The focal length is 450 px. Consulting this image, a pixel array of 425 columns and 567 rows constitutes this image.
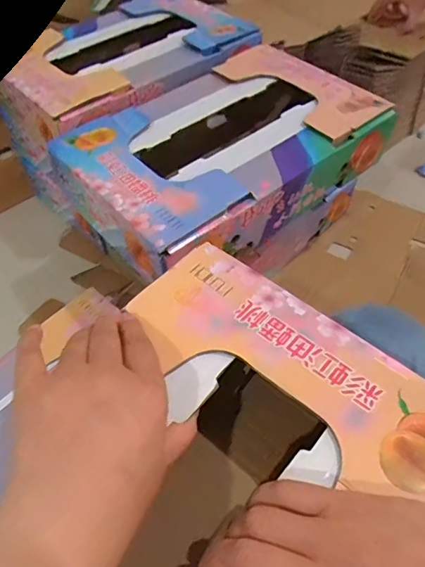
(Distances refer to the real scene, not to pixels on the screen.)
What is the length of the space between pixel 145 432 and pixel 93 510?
0.04 metres

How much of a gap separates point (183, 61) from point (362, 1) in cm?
65.9

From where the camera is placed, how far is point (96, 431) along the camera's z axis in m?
0.22

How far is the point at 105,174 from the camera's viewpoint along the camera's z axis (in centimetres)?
53.0

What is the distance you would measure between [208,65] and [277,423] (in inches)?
22.38

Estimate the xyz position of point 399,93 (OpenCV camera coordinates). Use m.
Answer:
(0.363, -0.370, 0.881)

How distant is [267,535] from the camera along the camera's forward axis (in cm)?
22.8

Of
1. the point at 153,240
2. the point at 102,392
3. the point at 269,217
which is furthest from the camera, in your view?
the point at 269,217

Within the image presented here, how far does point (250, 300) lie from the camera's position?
34.2 centimetres

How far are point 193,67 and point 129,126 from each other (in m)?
0.20

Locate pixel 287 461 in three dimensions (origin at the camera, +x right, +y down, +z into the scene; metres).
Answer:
(0.045, 0.106, 0.271)

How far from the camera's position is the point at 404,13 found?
0.91m

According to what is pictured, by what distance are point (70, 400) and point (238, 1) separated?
107.7cm

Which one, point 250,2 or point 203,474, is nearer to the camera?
point 203,474

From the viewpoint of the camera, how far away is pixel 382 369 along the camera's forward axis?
307mm

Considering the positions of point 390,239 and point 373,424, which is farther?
point 390,239

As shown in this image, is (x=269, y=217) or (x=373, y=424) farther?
(x=269, y=217)

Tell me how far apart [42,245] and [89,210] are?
333 millimetres

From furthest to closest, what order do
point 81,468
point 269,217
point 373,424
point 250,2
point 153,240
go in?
point 250,2 → point 269,217 → point 153,240 → point 373,424 → point 81,468

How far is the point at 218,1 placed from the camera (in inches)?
38.85

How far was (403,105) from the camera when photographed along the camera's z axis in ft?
3.04

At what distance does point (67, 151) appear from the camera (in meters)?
0.56

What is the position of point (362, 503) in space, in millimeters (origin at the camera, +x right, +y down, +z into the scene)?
(77, 114, 234)
